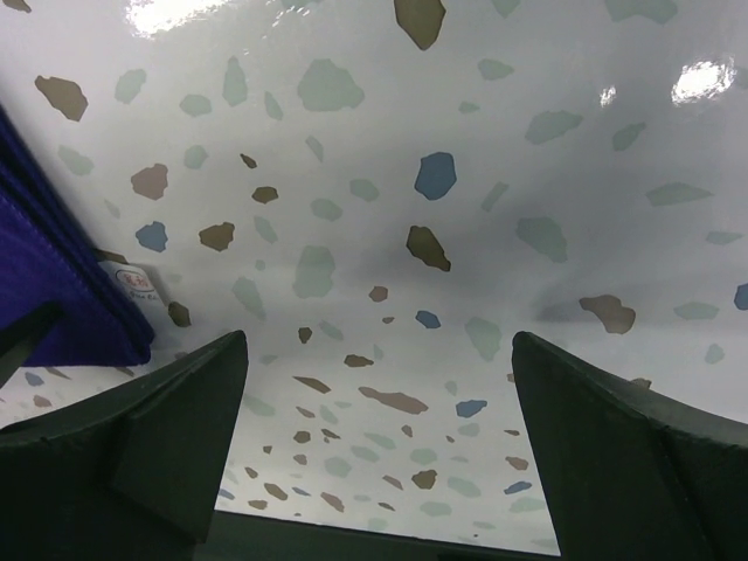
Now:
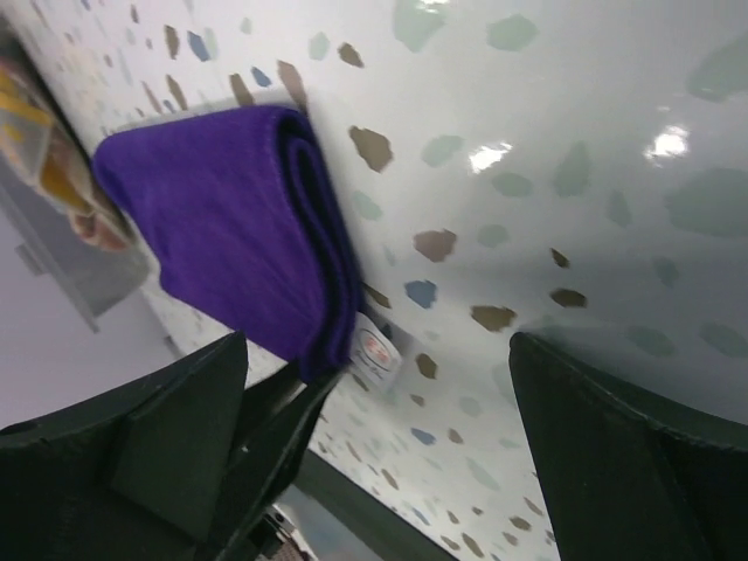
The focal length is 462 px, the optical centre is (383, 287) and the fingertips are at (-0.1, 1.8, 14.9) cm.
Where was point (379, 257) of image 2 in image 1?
[103, 214]
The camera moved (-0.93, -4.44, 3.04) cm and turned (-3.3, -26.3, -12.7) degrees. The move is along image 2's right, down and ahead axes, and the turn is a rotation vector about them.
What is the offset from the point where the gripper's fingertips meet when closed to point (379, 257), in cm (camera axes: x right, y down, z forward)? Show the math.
Same point in image 1: (103, 214)
Lens distortion: small
With the camera's turn undone = (103, 214) rotated by (3.3, 26.3, 12.7) degrees = (362, 167)
Shift in y = 167 − 257 = -90 px
Pixels from centre = 167 − 287 = -120 px
Depth = (focal length × move down − pixels from centre × move ahead) / shift = (462 × (-4.44) − (-120) × 3.04) / (-90) = (-2051.28 − (-364.8)) / (-90) = -1686.48 / (-90) = 18.7 cm
Right of the camera = (x − centre x) × depth / focal length = (379 − 383) × 18.7 / 462 = -0.2 cm
Down from the camera = (y − centre y) × depth / focal length = (257 − 287) × 18.7 / 462 = -1.2 cm
Offset = (right, down, depth) − fingertips = (-0.2, -1.2, 18.7) − (-0.1, 1.8, 14.9) = (-0.1, -3.0, 3.8) cm
Between the fingers? no
